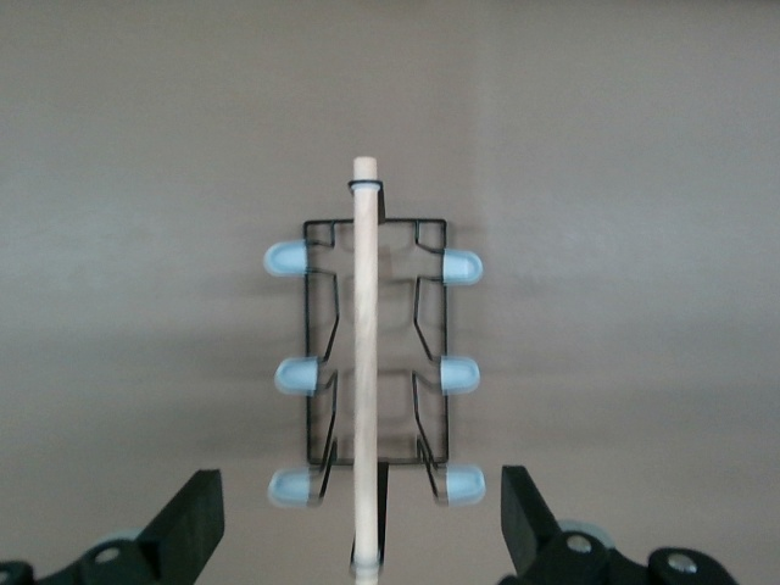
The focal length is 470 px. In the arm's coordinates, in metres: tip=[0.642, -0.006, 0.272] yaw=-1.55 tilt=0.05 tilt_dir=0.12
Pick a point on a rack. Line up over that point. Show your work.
Rack: pixel (373, 366)
Spot straight below the gripper: (376, 405)
Offset right in the picture ≈ -0.001 m
Offset up in the picture ≈ 0.021 m
Picture right, in the arm's axes = (cos(yaw), sin(yaw)) = (cos(-1.55), sin(-1.55)) = (0.021, -1.000)
Picture up, in the arm's axes = (-sin(yaw), cos(yaw)) = (1.000, 0.021)
Move = offset right × picture right + offset up × picture up = -0.001 × (0.021, -1.000) + 0.021 × (1.000, 0.021) = (0.021, 0.001) m
Goal = tip + move = (0.642, -0.006) + (0.021, 0.001) = (0.663, -0.005) m
Distance to move = √(0.021² + 0.001²) = 0.021 m
Lined up before the move (within 0.02 m)? 0.021 ≥ 0.02, so no
